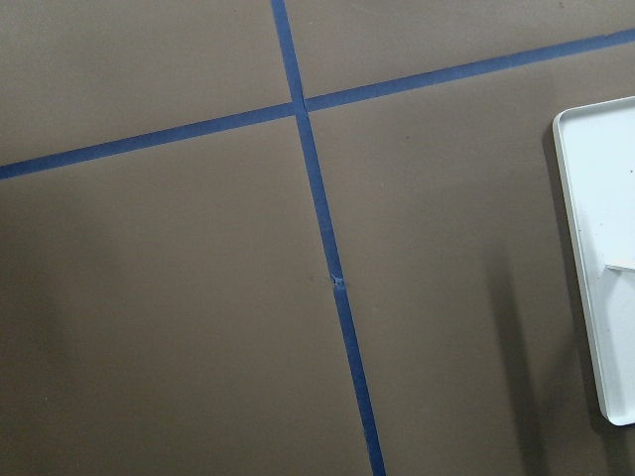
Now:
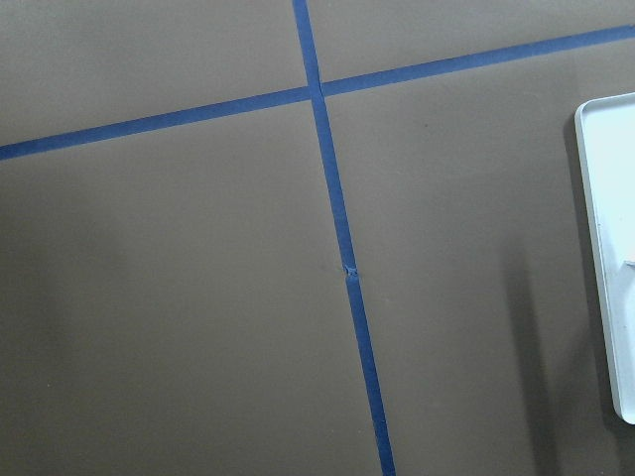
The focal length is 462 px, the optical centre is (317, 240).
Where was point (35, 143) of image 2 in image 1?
[29, 163]
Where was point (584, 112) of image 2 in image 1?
[562, 121]
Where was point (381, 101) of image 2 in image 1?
[363, 115]
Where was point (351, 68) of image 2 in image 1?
[334, 84]
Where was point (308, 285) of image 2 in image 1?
[296, 295]
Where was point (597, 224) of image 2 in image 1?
[578, 230]
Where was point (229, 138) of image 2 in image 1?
[217, 154]
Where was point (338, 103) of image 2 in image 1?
[322, 118]
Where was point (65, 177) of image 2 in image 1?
[59, 195]
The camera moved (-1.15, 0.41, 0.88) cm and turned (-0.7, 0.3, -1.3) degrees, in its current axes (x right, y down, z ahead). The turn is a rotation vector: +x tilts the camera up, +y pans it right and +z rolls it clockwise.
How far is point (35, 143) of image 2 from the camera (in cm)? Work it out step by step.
Same point in image 1: (29, 163)
Lens distortion: small
Corrected for the turn = (29, 163) rotated by (0.7, -0.3, 1.3) degrees = (27, 150)
Shift in x = 27 − 35 = -8 px, too small to triangulate
Depth by eye ≈ 33.1 cm
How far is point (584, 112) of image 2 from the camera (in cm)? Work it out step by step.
Same point in image 1: (562, 121)
Lens distortion: small
Corrected for the turn = (562, 121) rotated by (0.7, -0.3, 1.3) degrees = (562, 121)
Shift in x = 562 − 584 = -22 px
Pixels from centre = 562 − 317 = 245 px
Depth = (focal length × move right − pixels from centre × move ahead) / shift = (462 × (-1.15) − 245 × 0.88) / (-22) = (-531.3 − 215.6) / (-22) = -746.9 / (-22) = 33.9 cm
